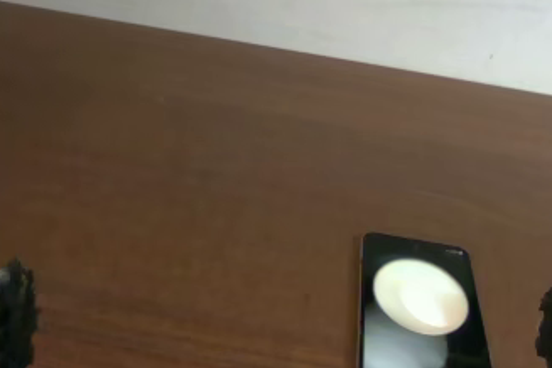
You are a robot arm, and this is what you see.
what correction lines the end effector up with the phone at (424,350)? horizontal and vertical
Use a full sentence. Pointing the fingers straight at the phone at (424,350) calls for a shift of 0.067 meters right and 0.169 meters down.
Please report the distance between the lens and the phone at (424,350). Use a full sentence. Relative to the camera, the phone at (424,350) sits at a depth of 0.290 meters.
